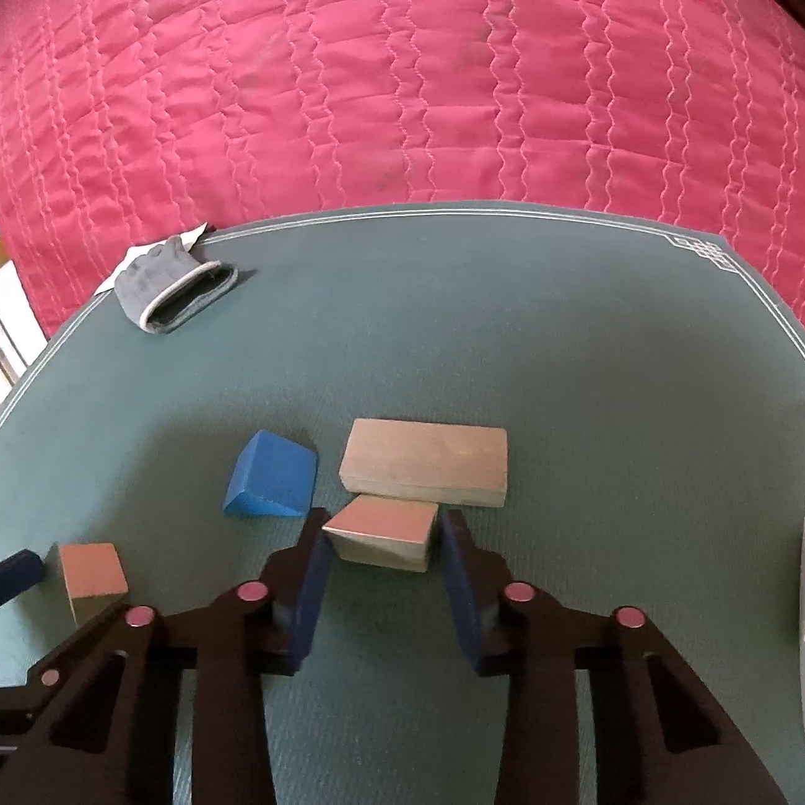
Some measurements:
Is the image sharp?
Fairly, but slightly soft and grainy
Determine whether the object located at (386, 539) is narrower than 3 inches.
yes
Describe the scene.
A dark gripper holds a small wooden block over a green surface with a pale line border. Other blocks, one of them blue, lie nearby, and a grey glove-like item sits near the far edge. Pink quilted fabric fills the background.
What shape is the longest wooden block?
It is a flat rectangular block.
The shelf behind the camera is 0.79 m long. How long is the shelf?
0.79 m
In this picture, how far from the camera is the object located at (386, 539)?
about 4.3 inches
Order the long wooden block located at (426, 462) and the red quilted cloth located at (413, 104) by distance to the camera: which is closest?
the long wooden block
